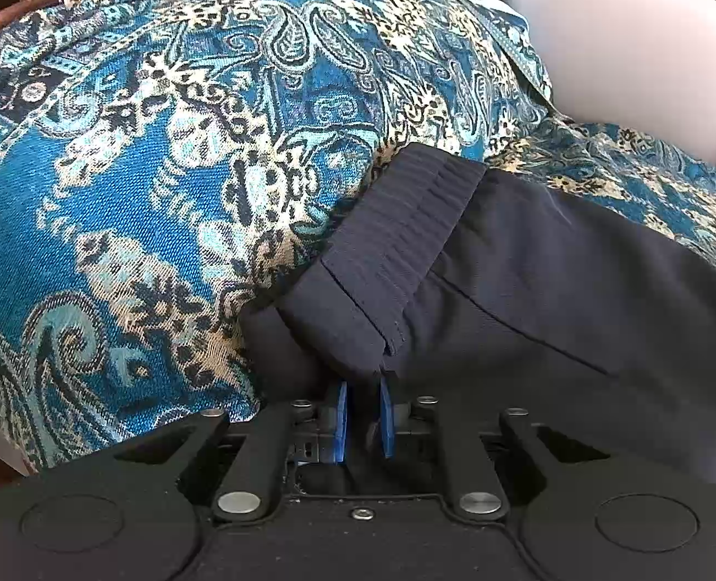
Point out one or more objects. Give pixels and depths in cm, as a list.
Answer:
- ribbed waistband (396,245): 17.4 cm
- blue paisley throw (143,169): 13.4 cm

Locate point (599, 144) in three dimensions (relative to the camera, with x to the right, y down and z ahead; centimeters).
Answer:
(24.6, -14.9, 34.8)

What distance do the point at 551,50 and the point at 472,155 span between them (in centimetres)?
25.3

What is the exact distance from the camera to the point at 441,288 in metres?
0.171

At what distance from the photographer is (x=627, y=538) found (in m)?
0.043

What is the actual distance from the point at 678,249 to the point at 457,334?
0.131 metres

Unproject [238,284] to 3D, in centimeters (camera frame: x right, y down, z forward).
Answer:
(-4.8, -0.2, 15.9)

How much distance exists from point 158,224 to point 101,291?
3.2 centimetres

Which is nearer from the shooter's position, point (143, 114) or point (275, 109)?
point (143, 114)

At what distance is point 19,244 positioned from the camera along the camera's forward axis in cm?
10.5

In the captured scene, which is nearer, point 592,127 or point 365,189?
point 365,189

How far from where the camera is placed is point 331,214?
18.6cm

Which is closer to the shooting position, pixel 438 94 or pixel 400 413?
pixel 400 413

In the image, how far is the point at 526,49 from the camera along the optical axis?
1.203 feet

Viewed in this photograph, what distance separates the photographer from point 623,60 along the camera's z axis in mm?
344

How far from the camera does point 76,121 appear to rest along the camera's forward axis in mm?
123

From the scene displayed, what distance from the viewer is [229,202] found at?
0.514 ft

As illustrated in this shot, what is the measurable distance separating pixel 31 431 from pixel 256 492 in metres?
0.110
